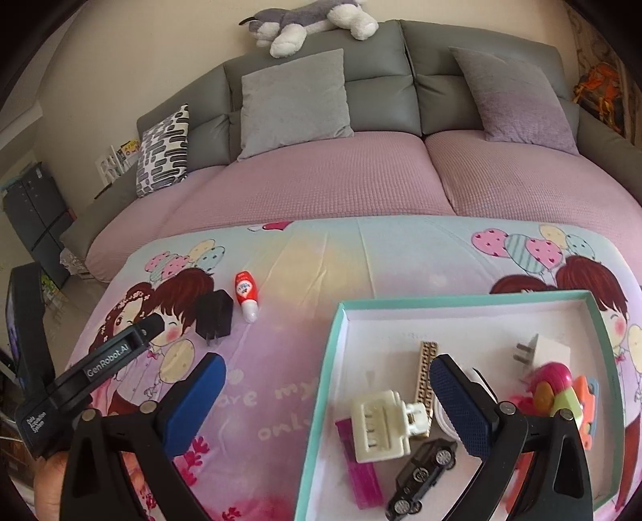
Question: I'm trying to figure out how much farther back the surface at (x=338, y=217) is than the adapter at (x=214, y=316). Any idea? [m]
Answer: It's 0.128 m farther away.

Question: How far away does the teal-rimmed white tray at (x=323, y=384) sit from the point where this was shot? [m]
Answer: Roughly 0.186 m.

Question: Is the tube at (x=246, y=294) less than 0.16 m from the camera? Return a boolean.
Answer: False

Question: How far does the black toy car at (x=421, y=477) lie from the point of view of this shot? [m]
Answer: Somewhere near 0.116 m.

Question: Is the surface at (x=313, y=108) nearer to the point the photo was taken from than the white hair clip at (x=381, y=427)? Return a boolean.
Answer: False

Question: How far back from the surface at (x=274, y=178) is the surface at (x=159, y=122) along the optical axis? [m]
Answer: Estimated 0.305 m.

Question: Give me the range from the camera to the surface at (x=478, y=359). [m]
Answer: The camera is 0.184 m from the surface at (x=478, y=359).

